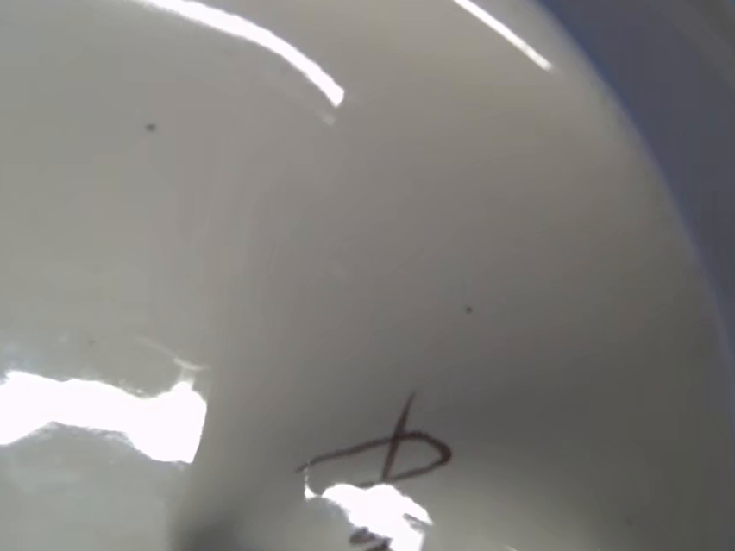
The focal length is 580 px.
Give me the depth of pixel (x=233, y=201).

84 mm

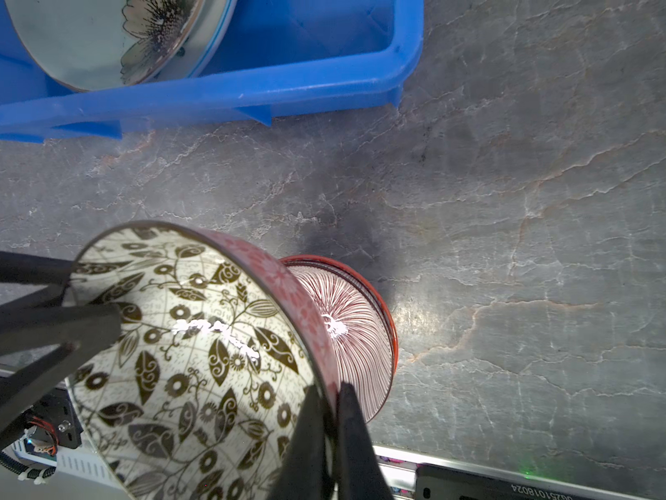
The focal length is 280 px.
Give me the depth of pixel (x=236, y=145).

244 mm

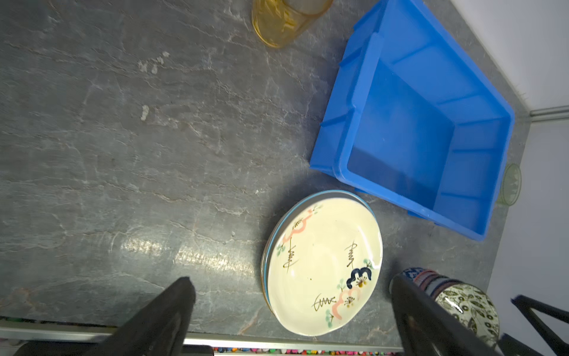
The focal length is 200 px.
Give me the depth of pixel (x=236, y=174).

279 mm

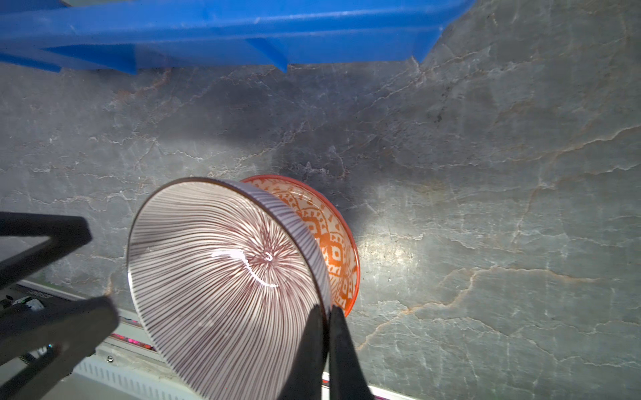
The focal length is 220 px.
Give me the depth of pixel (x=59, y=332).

79 mm

